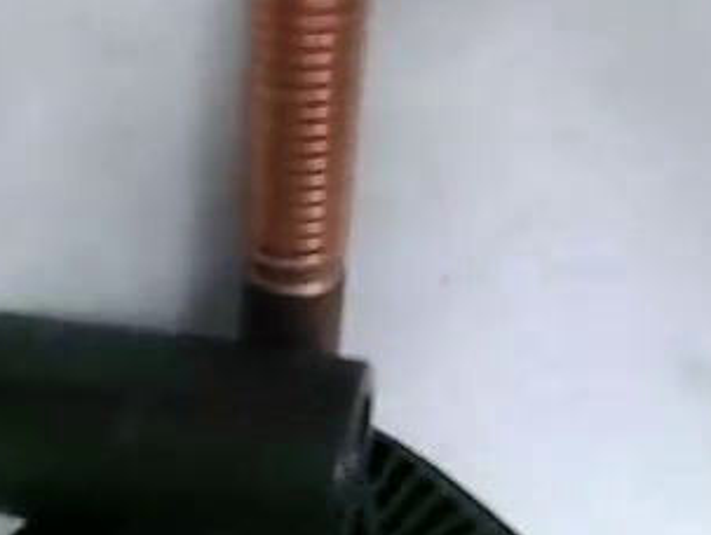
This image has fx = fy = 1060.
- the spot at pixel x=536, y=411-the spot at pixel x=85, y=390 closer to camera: the spot at pixel x=85, y=390
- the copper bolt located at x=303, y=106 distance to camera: 0.086 meters
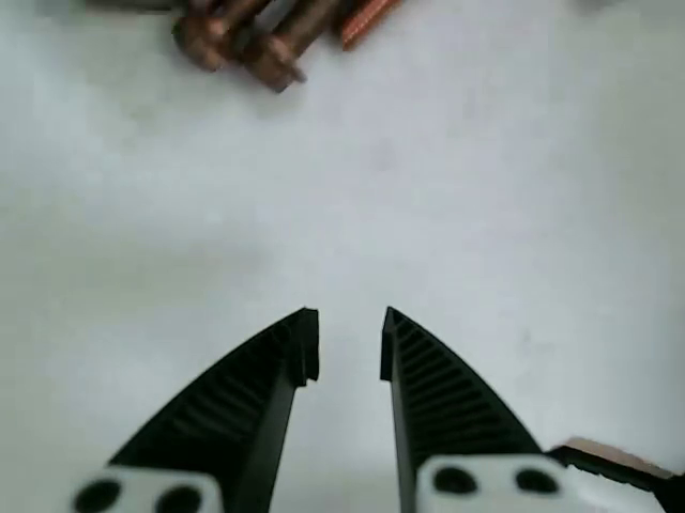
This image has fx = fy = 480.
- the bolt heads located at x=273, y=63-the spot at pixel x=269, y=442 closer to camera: the spot at pixel x=269, y=442
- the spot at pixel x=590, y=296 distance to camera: 0.178 meters
